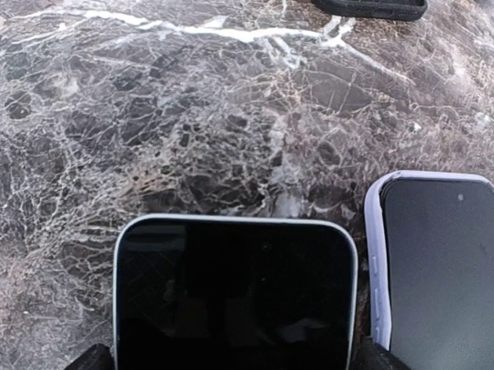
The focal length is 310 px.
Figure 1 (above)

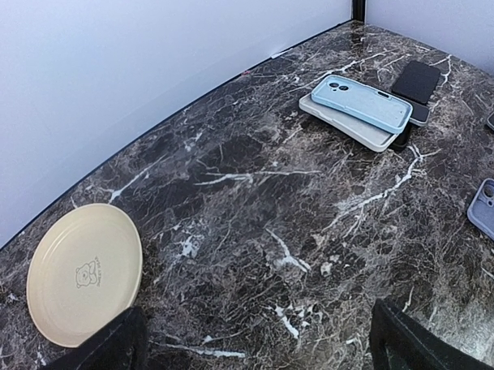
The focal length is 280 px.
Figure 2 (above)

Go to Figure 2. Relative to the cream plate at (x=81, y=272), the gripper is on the right.
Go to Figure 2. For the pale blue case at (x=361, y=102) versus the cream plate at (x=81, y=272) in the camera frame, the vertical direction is up.
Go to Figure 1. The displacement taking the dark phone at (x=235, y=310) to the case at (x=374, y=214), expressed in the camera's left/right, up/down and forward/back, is 5.1cm to the right, 2.8cm up and 1.7cm forward.
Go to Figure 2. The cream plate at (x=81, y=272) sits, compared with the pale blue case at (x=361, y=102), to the left in the photo.
